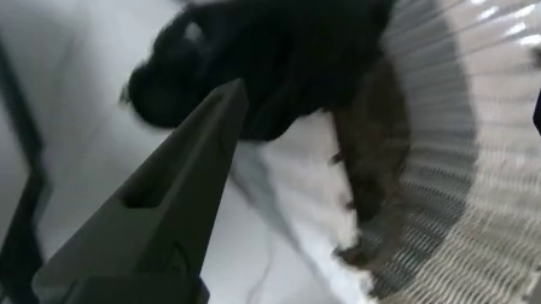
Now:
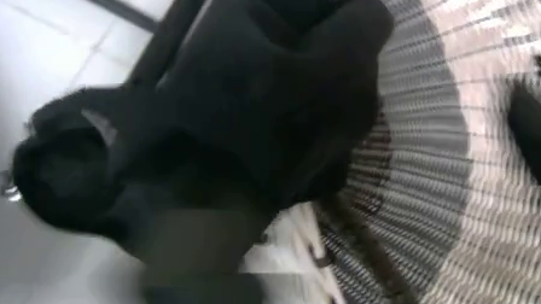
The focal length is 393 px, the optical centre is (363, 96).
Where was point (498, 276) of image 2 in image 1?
[493, 242]
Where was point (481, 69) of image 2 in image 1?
[482, 58]
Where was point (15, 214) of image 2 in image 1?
[91, 161]
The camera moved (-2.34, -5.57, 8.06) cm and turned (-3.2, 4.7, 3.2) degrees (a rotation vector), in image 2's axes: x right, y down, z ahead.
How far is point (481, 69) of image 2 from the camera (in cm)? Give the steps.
Match in image 1: (482, 58)
Lens distortion: small
Without the rotation = (482, 58) rotated by (3.2, -4.7, -3.2) degrees = (445, 31)
Parallax in y = 31 - 69 = -38 px
Pixels from centre = 31 - 96 = -65 px
Depth = (focal length * move down - pixels from centre * move ahead) / parallax = (393 * (-5.57) - (-65) * 8.06) / (-38) = (-2189.01 - (-523.9)) / (-38) = -1665.11 / (-38) = 43.8 cm
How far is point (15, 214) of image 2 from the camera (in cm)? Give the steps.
Match in image 1: (91, 161)
Lens distortion: too large to triangulate
Estimated depth ≈ 48.7 cm
